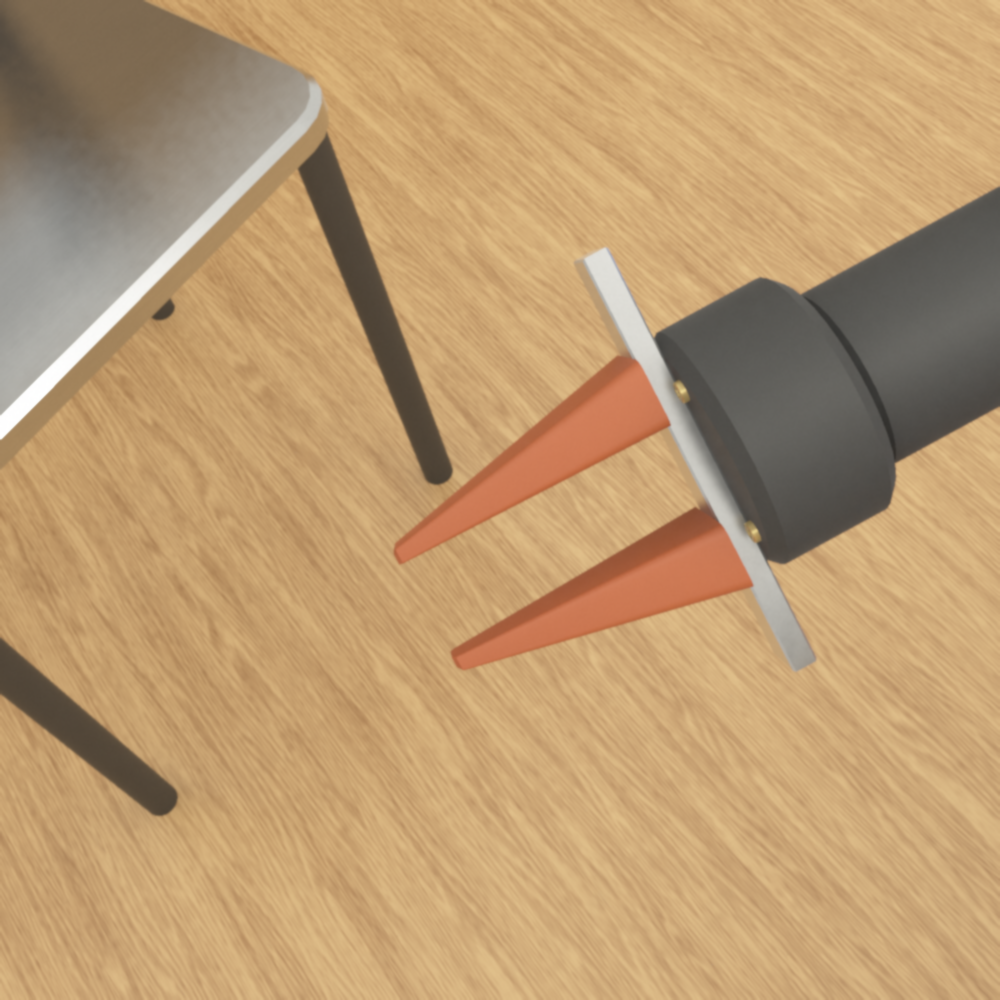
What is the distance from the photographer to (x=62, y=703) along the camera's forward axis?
3.126 ft

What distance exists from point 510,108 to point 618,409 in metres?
1.275

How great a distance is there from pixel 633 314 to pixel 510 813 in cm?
85.4

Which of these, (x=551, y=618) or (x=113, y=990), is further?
(x=113, y=990)

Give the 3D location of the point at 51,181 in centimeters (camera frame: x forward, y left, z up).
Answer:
(87.2, 28.9, 20.5)

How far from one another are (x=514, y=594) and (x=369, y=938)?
0.312m

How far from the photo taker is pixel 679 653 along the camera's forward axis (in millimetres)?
1132

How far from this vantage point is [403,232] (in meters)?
1.422

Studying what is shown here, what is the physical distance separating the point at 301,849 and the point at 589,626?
867 millimetres

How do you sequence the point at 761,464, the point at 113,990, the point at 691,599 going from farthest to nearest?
the point at 113,990
the point at 691,599
the point at 761,464

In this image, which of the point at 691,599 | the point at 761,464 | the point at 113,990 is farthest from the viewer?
the point at 113,990

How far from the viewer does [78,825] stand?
1144 mm

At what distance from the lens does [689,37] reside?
1.498m

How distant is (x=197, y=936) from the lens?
3.538 feet

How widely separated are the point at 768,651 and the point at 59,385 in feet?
2.004

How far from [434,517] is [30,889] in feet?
3.171

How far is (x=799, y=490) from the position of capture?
0.272m

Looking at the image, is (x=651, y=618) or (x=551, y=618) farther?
(x=651, y=618)

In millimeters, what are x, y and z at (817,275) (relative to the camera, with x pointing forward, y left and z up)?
(1305, -306, 216)

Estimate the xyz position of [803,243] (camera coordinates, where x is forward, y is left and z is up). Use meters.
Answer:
(1.327, -0.297, 0.251)

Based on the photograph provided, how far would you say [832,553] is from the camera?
3.788 ft

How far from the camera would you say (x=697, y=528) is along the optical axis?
0.293m
